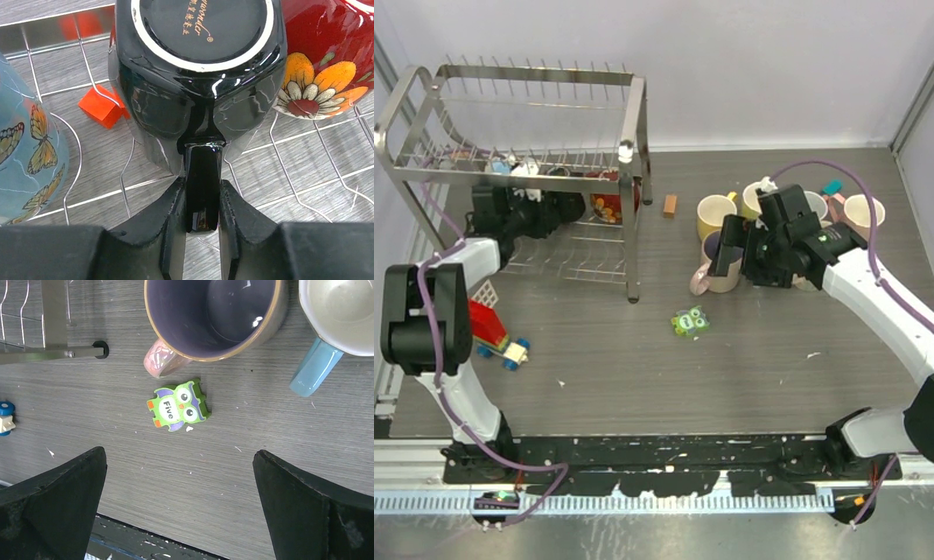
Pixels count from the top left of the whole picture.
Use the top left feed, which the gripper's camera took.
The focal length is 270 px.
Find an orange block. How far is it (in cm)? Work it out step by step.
Position in the image: (103, 105)
Endpoints: (87, 92), (119, 120)
Span in the image = √((119 − 87)² + (120 − 92)²) = 43 px
Real span ≈ 3.4 cm
Depth = focal length × real span ÷ span in the image = 270 × 3.4 ÷ 43 = 21.3 cm
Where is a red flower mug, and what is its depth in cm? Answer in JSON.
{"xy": [341, 56], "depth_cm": 14.9}
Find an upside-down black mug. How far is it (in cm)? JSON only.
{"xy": [200, 62], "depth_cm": 9.8}
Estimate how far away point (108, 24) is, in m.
0.212
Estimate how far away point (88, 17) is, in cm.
19.7
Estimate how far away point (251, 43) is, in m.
0.100
